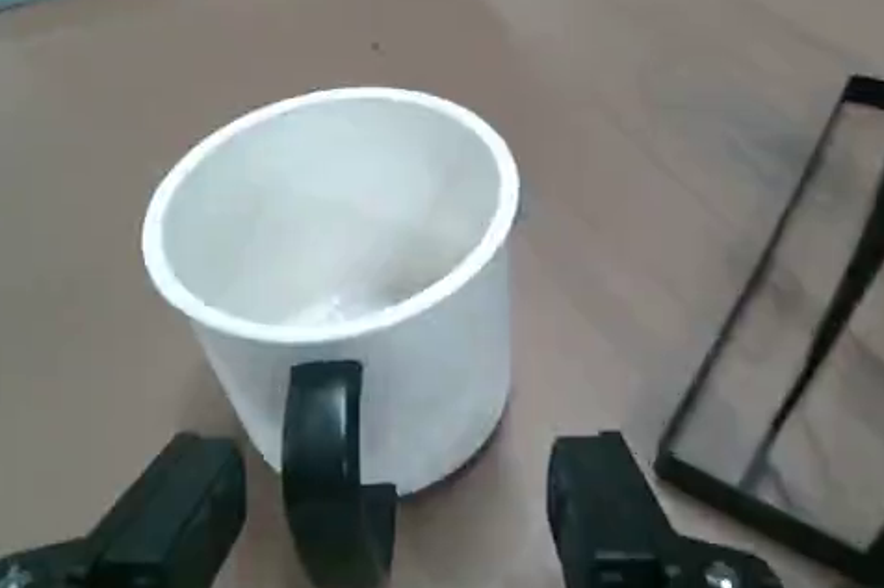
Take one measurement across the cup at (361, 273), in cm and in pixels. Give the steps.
True size ≈ 11.7 cm
Endpoints: (271, 104), (462, 462)
Size in pixels = √((462 − 271)² + (462 − 104)²) = 406 px
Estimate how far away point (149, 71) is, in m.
0.410
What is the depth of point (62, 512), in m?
0.215
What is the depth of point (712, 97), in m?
0.346
